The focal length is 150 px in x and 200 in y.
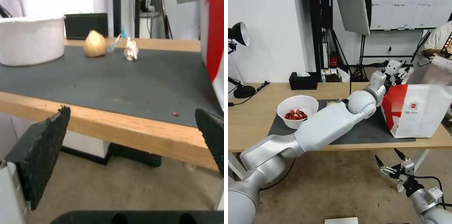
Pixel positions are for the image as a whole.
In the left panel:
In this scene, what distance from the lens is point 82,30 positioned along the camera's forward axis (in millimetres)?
817

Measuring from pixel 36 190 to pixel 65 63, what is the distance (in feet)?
1.352

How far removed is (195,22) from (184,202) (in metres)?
2.413

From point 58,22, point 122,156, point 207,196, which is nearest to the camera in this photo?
point 58,22

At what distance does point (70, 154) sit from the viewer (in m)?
1.278

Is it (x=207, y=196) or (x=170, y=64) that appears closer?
(x=170, y=64)

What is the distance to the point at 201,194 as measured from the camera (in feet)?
3.173

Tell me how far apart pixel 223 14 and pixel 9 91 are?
0.392 m

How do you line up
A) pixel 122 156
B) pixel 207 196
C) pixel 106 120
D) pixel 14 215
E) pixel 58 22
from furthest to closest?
1. pixel 122 156
2. pixel 207 196
3. pixel 58 22
4. pixel 106 120
5. pixel 14 215

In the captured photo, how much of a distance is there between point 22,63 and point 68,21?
466 mm

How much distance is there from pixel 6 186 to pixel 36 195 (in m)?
0.019

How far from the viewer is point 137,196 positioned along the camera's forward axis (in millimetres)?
966

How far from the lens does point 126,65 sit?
1.354ft

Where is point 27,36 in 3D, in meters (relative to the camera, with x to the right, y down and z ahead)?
(-0.225, -0.151, 0.413)

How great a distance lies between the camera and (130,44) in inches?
17.35

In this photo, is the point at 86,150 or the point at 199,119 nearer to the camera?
the point at 199,119

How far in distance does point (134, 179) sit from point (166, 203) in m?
0.237

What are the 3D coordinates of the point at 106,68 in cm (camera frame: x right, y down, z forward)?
(-1.5, -8.9, 40.6)

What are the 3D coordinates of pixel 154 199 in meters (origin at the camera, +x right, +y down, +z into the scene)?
(0.271, 0.421, 0.945)

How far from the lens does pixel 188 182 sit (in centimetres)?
103.6

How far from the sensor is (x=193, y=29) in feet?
8.257

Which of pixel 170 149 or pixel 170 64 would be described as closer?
pixel 170 149

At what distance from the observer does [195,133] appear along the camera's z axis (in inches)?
7.32
